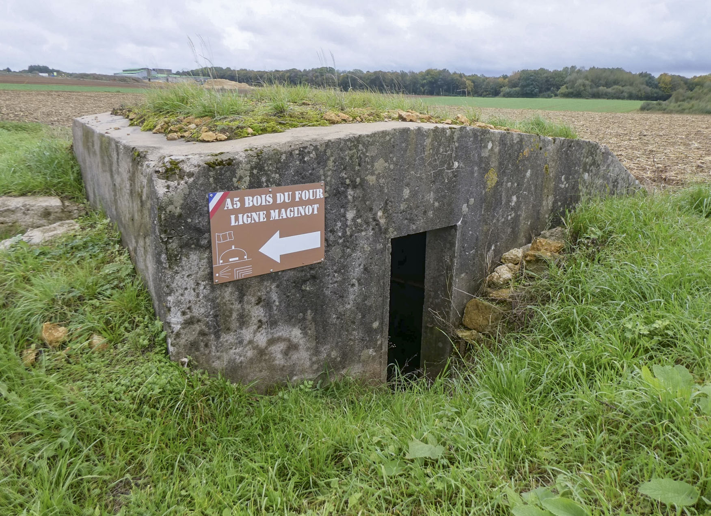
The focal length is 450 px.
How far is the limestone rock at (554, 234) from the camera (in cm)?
474.2
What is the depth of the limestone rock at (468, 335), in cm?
418.0
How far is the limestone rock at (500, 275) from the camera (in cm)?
431.6
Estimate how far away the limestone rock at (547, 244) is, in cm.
435.5
